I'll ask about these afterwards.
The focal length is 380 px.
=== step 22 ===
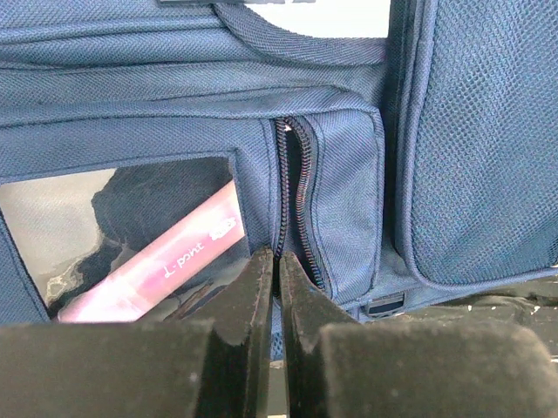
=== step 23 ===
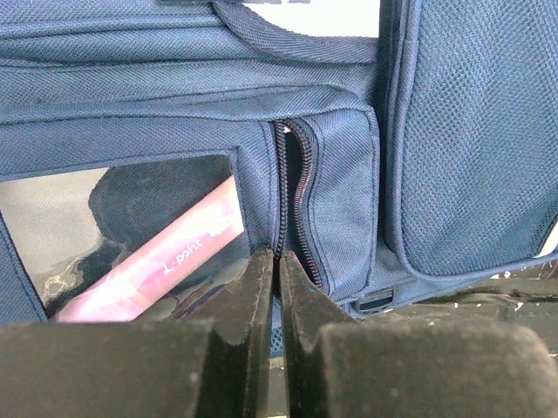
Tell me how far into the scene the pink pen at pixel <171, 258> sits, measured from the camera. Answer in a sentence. From the lens, the pink pen at pixel <171, 258> is about 16.3 cm away.
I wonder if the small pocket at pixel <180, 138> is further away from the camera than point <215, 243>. no
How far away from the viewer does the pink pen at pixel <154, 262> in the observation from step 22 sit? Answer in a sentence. The range from the camera to the pink pen at pixel <154, 262> in the observation from step 22 is 15.7 cm.
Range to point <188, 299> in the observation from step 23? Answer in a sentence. The estimated depth of point <188, 299> in the observation from step 23 from the camera is 17.1 cm.
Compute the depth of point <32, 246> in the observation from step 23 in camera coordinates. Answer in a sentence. The camera sees point <32, 246> in the observation from step 23 at a depth of 15.3 cm.
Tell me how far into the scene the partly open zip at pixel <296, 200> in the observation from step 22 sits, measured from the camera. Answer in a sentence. Looking through the camera, the partly open zip at pixel <296, 200> in the observation from step 22 is about 16.6 cm away.
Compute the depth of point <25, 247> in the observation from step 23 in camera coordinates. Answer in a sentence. Measured from the camera, point <25, 247> in the observation from step 23 is 15.2 cm away.
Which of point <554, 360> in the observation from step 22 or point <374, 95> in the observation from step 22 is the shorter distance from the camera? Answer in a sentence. Between point <554, 360> in the observation from step 22 and point <374, 95> in the observation from step 22, the lens is nearest to point <374, 95> in the observation from step 22.
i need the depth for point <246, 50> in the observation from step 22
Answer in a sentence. The camera sees point <246, 50> in the observation from step 22 at a depth of 14.6 cm.
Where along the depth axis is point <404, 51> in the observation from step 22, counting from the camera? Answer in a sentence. Along the camera's viewing axis, point <404, 51> in the observation from step 22 is 15.1 cm out.
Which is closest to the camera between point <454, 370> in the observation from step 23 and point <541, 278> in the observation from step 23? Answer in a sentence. Comparing point <454, 370> in the observation from step 23 with point <541, 278> in the observation from step 23, the nearer to the camera is point <454, 370> in the observation from step 23.
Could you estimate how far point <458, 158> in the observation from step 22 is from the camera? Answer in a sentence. Point <458, 158> in the observation from step 22 is at a depth of 16.1 cm.
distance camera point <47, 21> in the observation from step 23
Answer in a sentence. Measured from the camera, point <47, 21> in the observation from step 23 is 12.9 cm away.
